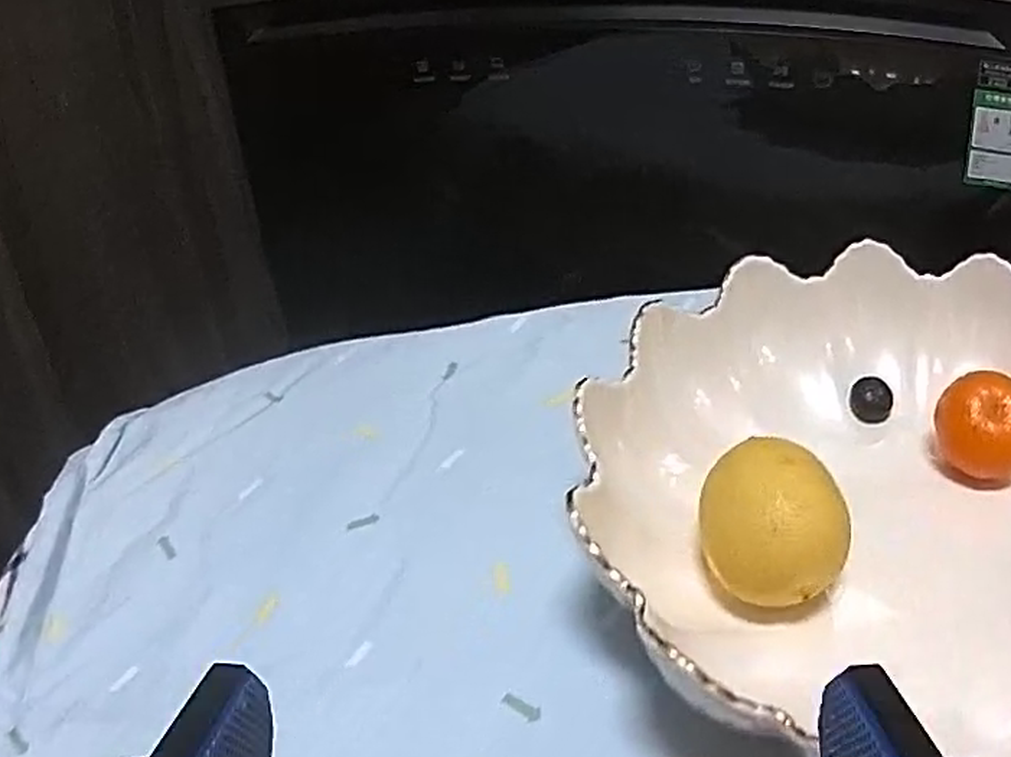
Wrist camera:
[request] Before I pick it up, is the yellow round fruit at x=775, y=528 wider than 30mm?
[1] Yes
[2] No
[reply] 1
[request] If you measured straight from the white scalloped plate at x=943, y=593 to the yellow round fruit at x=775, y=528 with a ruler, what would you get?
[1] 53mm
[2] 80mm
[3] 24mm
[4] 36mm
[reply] 2
